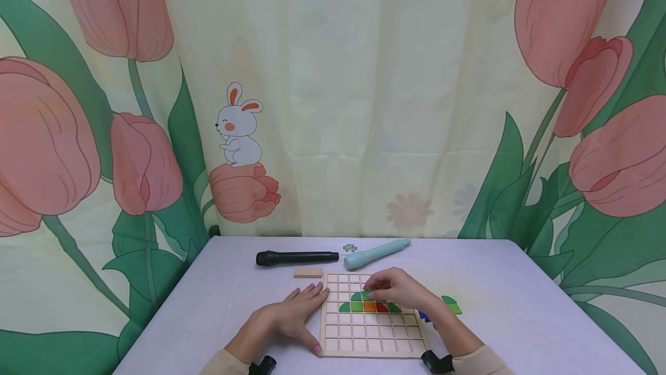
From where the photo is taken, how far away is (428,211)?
777 millimetres

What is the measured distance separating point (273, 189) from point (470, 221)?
2.113 ft

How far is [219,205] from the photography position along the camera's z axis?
763 millimetres

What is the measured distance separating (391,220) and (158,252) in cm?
66.9

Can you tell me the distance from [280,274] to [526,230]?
2.628 ft

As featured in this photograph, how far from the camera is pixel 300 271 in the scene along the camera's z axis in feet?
2.214

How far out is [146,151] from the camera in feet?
1.922

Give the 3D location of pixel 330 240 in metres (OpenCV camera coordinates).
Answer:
(0.002, 0.192, 0.799)

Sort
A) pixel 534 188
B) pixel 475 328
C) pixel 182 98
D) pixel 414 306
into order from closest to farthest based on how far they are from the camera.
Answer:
pixel 414 306
pixel 475 328
pixel 182 98
pixel 534 188

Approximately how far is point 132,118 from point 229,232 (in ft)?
1.538

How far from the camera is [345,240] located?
2.622ft

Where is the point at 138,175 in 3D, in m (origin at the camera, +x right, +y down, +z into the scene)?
(-0.457, -0.032, 0.580)

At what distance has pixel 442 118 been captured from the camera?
63.4 cm

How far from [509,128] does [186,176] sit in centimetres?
90.1

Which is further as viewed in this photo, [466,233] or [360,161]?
[466,233]

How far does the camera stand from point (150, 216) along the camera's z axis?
610mm

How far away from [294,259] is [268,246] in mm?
118

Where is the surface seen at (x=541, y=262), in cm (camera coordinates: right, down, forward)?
(61.1, 23.9, 70.2)

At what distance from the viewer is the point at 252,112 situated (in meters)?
0.640

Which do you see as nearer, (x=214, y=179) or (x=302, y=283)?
(x=302, y=283)

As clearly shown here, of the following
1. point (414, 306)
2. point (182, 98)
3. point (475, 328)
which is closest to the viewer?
point (414, 306)

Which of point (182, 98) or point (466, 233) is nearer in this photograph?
point (182, 98)

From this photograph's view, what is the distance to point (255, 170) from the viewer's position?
2.387ft
